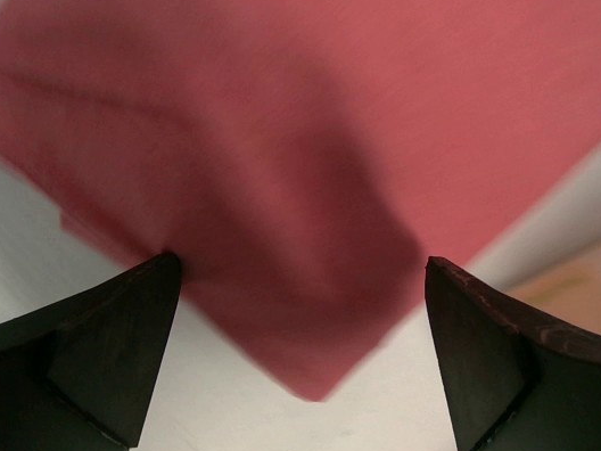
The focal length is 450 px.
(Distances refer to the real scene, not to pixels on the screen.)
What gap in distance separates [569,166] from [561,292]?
5.1 cm

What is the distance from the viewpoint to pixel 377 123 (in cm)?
14.3

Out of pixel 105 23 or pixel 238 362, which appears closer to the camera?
pixel 105 23

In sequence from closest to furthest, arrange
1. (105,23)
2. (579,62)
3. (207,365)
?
1. (105,23)
2. (579,62)
3. (207,365)

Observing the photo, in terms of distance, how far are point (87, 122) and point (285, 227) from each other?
0.068 metres

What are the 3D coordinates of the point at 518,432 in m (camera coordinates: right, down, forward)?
(0.039, 0.037, 0.079)

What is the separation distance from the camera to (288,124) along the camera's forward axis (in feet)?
0.456

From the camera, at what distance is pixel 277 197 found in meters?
0.147

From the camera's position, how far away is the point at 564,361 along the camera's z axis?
6.4 cm

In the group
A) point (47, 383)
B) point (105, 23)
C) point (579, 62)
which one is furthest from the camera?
point (579, 62)

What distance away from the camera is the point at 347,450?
22.0 cm

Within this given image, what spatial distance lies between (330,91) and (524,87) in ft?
0.218

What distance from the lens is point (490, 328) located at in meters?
0.091

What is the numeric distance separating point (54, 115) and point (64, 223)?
0.138 ft

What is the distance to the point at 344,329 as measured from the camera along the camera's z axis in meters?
0.172

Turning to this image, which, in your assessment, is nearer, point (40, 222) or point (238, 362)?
point (40, 222)

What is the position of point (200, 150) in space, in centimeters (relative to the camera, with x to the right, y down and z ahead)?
(-3.0, -2.3, 13.8)

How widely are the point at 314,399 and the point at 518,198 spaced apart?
114 mm

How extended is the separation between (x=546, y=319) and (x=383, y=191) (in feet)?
0.241

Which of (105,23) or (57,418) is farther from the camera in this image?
(105,23)

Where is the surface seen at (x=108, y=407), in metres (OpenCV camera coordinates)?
(-0.044, 0.042, 0.104)

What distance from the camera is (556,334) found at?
0.262 ft

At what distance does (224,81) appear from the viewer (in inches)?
5.17
